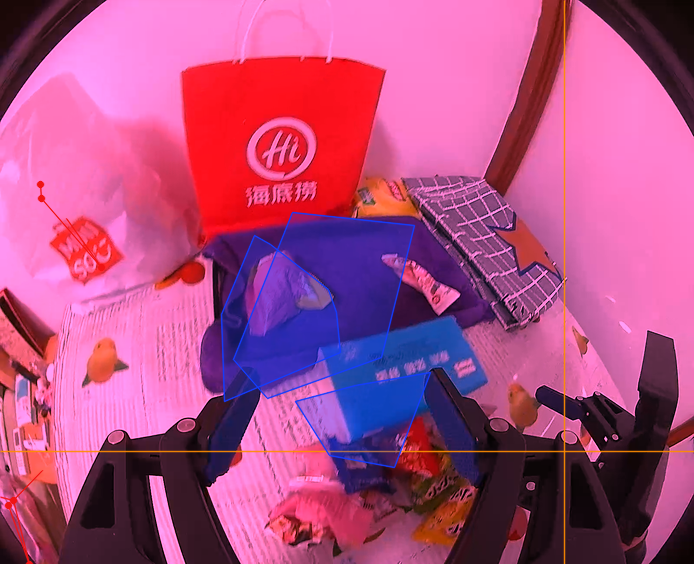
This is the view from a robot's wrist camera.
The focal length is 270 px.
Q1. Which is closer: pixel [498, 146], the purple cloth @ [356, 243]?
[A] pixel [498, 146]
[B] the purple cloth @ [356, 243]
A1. [B] the purple cloth @ [356, 243]

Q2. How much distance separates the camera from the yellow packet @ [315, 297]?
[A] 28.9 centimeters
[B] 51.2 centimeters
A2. [A] 28.9 centimeters

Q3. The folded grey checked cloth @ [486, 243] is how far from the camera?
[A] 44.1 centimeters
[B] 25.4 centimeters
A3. [A] 44.1 centimeters

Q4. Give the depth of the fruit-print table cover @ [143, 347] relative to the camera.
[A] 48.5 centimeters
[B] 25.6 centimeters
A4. [B] 25.6 centimeters

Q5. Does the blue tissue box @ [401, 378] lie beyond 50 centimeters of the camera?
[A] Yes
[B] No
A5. [B] No

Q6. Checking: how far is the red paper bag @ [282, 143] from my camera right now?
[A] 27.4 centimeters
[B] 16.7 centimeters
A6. [A] 27.4 centimeters

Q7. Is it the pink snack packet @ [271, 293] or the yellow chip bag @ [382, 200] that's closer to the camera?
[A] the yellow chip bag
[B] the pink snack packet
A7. [B] the pink snack packet

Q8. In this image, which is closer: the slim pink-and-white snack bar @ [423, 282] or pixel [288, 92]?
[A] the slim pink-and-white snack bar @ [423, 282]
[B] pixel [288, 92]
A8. [B] pixel [288, 92]

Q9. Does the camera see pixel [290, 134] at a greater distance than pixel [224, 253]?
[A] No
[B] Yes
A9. [A] No

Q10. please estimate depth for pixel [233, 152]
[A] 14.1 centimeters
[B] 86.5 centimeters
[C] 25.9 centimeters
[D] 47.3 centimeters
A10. [C] 25.9 centimeters

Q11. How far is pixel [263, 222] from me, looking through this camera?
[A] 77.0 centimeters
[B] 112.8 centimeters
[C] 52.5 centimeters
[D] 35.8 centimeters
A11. [D] 35.8 centimeters

